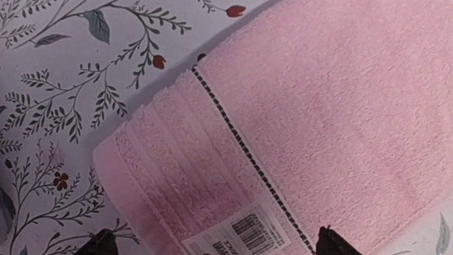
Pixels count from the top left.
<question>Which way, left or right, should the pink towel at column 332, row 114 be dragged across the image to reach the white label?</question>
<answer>left</answer>
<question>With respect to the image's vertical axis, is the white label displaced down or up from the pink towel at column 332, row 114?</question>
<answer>down</answer>
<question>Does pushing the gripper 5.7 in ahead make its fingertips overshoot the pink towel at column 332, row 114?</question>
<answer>yes</answer>
